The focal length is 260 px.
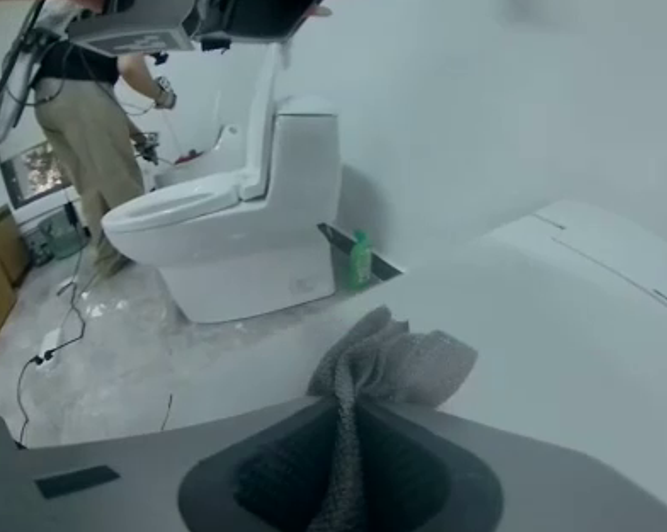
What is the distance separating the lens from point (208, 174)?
1483 millimetres

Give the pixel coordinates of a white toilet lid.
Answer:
(598, 344)

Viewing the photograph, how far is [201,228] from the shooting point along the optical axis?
0.678 metres

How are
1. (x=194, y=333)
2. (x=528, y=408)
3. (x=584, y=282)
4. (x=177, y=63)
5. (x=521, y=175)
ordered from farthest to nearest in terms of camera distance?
1. (x=177, y=63)
2. (x=194, y=333)
3. (x=521, y=175)
4. (x=584, y=282)
5. (x=528, y=408)

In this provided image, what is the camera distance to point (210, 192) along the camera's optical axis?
70.0cm

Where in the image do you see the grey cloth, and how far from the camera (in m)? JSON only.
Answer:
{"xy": [376, 374], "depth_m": 0.119}

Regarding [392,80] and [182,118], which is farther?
[182,118]

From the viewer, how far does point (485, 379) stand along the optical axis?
121mm

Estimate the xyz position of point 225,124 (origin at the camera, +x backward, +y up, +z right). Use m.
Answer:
(-1.421, 0.870, -0.672)

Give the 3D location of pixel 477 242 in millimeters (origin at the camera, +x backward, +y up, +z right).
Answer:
(-238, 24, 145)

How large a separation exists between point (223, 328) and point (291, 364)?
0.815 metres

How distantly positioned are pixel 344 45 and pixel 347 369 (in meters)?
1.075

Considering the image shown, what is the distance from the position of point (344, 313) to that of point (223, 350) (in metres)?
0.741

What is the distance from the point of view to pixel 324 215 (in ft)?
2.529

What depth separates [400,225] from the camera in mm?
852

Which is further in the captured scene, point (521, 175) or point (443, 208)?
point (443, 208)

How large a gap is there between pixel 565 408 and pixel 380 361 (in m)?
0.107

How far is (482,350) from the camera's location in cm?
13.7

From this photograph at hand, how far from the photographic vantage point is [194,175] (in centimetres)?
147.8
